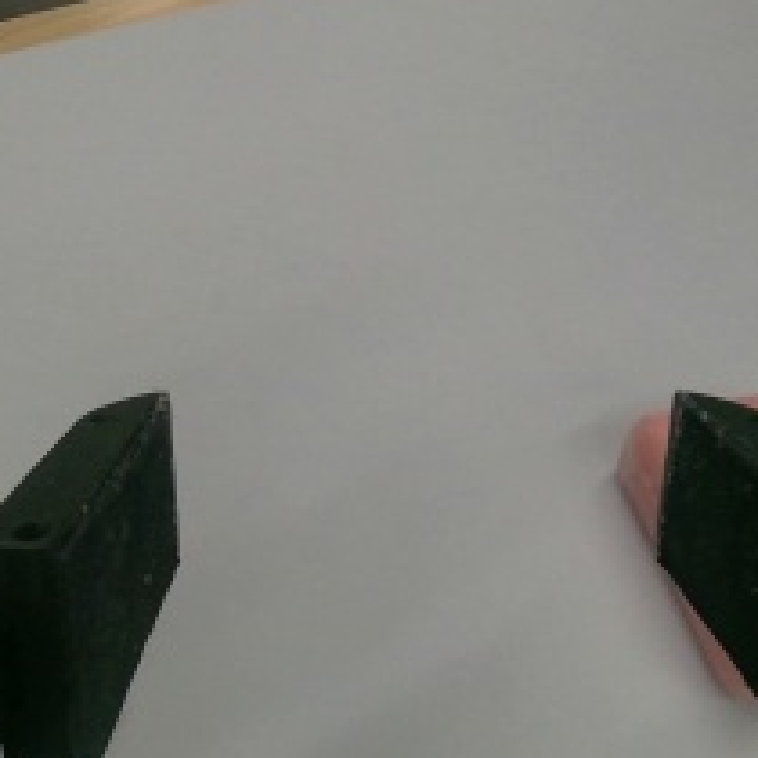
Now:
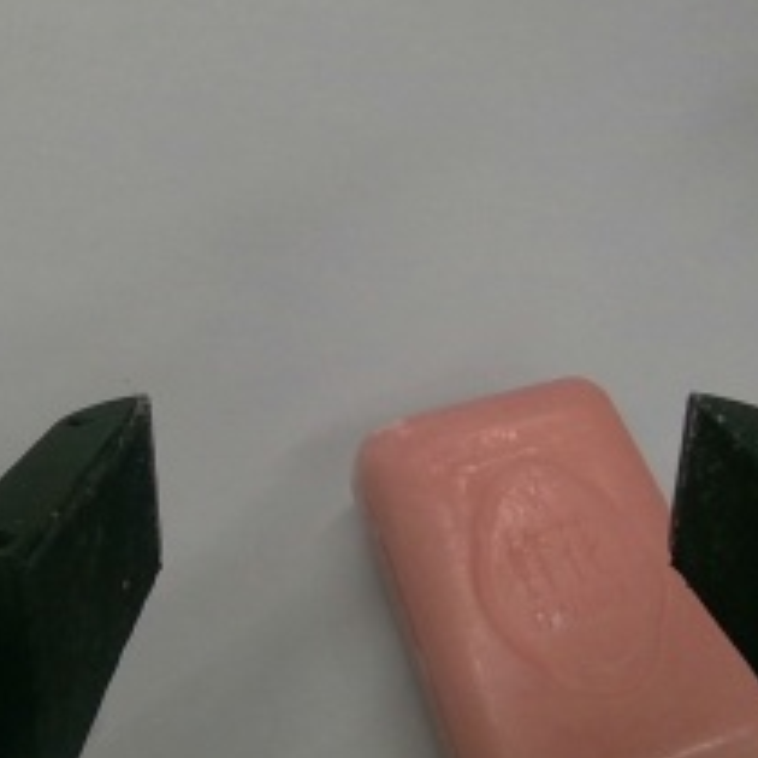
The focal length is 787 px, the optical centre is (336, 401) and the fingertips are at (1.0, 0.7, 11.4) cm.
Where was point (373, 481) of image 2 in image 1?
[651, 444]
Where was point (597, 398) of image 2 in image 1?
out of view
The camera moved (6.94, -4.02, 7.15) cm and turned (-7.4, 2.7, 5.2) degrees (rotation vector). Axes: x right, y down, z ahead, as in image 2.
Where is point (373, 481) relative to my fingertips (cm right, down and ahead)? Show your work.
Match in image 1: (651, 444)
Lens distortion: small
Corrected for the turn = (651, 444) rotated by (7.4, -2.7, -5.2) degrees = (608, 316)
Disparity in x = 608 - 373 = 235 px
Pixels from centre = 608 - 336 = 272 px
Depth = (focal length · move right - pixels from centre · move ahead) / disparity = (787 · 6.94 - 272 · 7.15) / 235 = (5461.78 - 1944.8) / 235 = 3516.98 / 235 = 15.0 cm
Right of the camera = (x - centre x) · depth / focal length = (373 - 336) · 15.0 / 787 = 0.7 cm
Down from the camera = (y - centre y) · depth / focal length = (481 - 401) · 15.0 / 787 = 1.5 cm
From the fingertips = (right, down, depth) - fingertips = (0.7, 1.5, 15.0) - (1.0, 0.7, 11.4) = (-0.3, 0.8, 3.6) cm
Between the fingers? no
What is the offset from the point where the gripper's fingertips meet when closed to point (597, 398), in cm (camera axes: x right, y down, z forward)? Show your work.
Match in image 1: out of view, so can't triangulate
Depth by eye ≈ 15.2 cm
Right of the camera = (x - centre x) · depth / focal length = (597 - 336) · 15.2 / 787 = 5.0 cm
Down from the camera = (y - centre y) · depth / focal length = (398 - 401) · 15.2 / 787 = -0.1 cm
From the fingertips = (right, down, depth) - fingertips = (5.0, -0.1, 15.2) - (1.0, 0.7, 11.4) = (4.0, -0.8, 3.8) cm
Between the fingers? no
